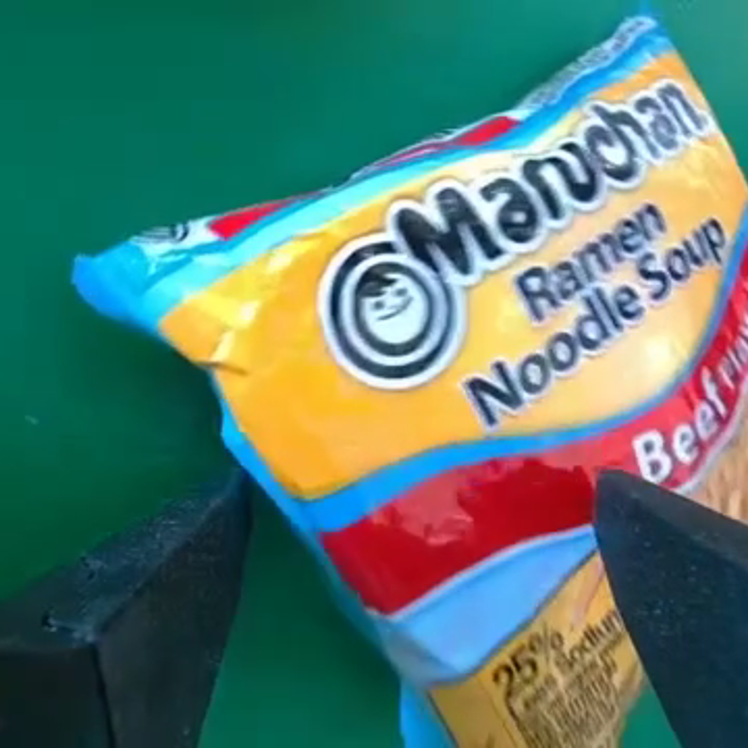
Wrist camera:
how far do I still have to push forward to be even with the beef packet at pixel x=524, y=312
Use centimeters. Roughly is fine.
Around 1 cm to go.
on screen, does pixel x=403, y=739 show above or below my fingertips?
Pixel x=403, y=739 appears below the fingertips in the picture.
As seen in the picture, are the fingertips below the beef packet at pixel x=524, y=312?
Yes.
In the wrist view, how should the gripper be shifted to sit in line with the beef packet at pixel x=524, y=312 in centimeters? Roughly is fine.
Just 2 cm right and 3 cm up.
